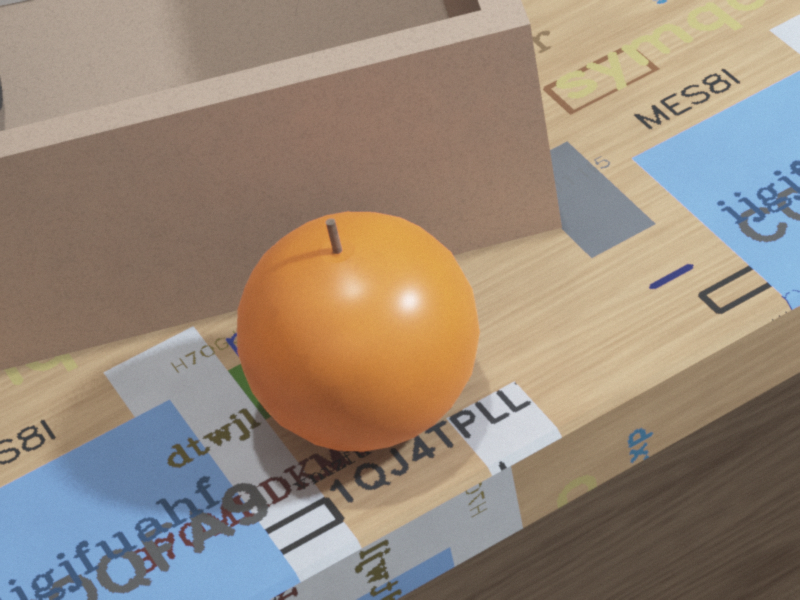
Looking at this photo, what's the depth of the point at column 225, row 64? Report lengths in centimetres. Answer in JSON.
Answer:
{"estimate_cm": 73.5}
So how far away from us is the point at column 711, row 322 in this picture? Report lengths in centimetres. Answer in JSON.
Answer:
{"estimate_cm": 62.3}
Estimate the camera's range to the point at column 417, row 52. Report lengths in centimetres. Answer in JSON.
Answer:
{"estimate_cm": 60.7}
